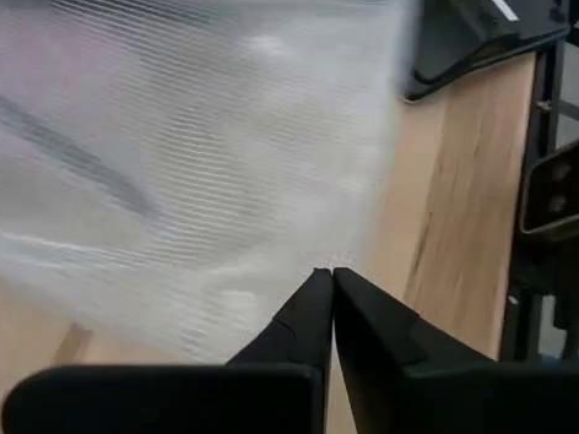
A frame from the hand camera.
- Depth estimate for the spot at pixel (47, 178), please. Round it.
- 18 cm
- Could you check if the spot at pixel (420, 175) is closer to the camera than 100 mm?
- no
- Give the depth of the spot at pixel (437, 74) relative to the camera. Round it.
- 22 cm
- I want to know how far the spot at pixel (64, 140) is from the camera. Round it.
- 19 cm
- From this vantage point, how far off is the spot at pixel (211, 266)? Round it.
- 18 cm
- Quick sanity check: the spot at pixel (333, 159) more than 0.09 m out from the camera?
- yes
